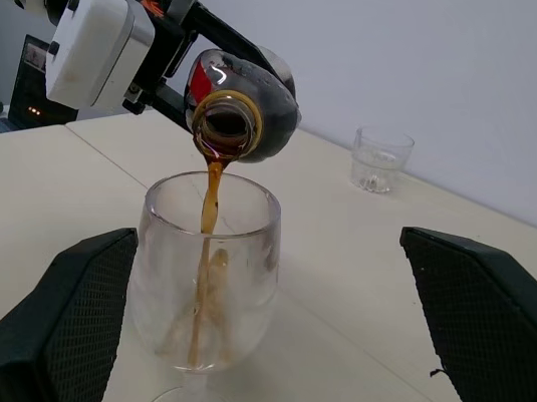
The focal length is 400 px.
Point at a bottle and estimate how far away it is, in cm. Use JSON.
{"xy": [242, 111], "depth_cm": 15.2}
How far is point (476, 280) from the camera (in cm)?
7.3
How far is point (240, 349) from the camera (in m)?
0.192
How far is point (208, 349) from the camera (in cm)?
18.3
